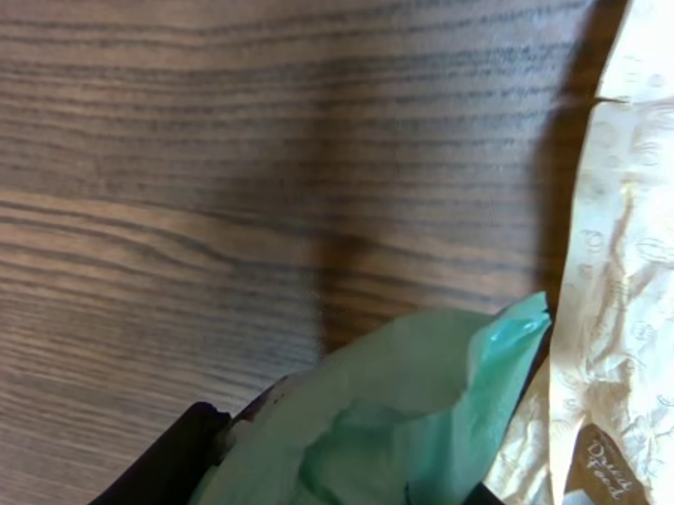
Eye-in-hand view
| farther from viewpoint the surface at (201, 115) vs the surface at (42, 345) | the surface at (42, 345) |
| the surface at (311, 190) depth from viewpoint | 14.0 cm |
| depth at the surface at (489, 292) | 14.3 cm |
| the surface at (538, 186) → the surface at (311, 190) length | 6.1 cm |
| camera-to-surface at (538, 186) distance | 13.3 cm |
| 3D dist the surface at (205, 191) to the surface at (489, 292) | 8.8 cm |
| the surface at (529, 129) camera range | 12.9 cm |
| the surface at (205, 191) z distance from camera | 14.4 cm |
